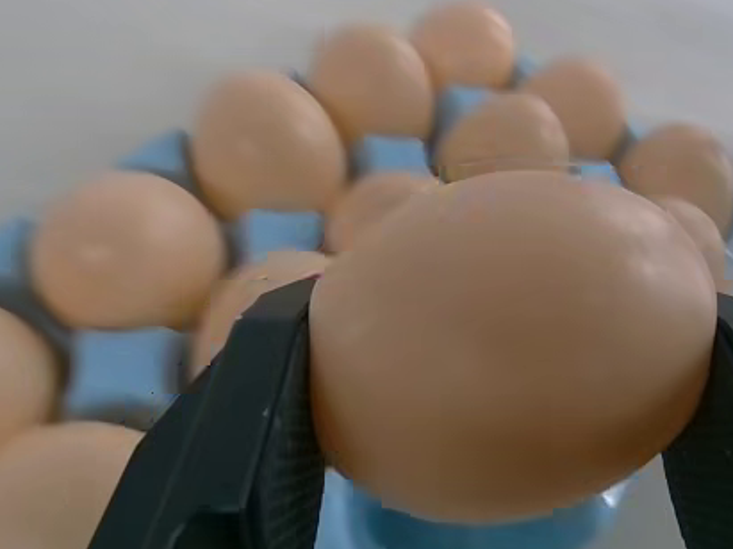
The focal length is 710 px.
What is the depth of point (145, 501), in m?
0.061
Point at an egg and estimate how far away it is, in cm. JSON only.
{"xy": [512, 350], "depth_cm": 7.1}
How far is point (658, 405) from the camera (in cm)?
7.4
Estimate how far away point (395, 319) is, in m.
0.074
